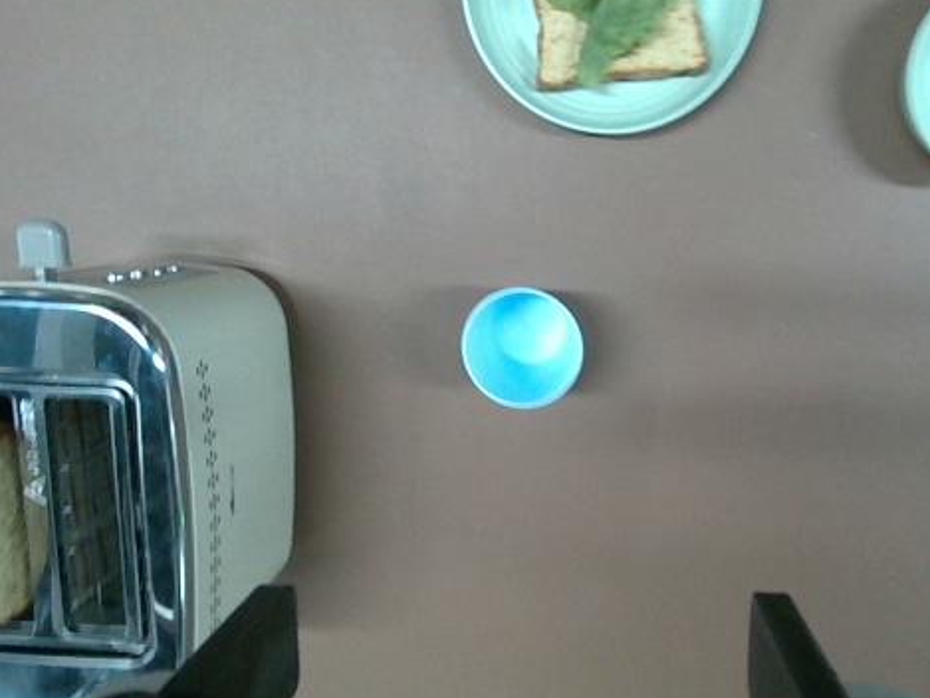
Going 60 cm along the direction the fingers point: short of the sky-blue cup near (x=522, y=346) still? No
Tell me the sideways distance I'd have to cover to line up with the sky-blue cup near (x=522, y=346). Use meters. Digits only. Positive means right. -0.03
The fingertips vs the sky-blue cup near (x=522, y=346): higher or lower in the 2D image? Lower
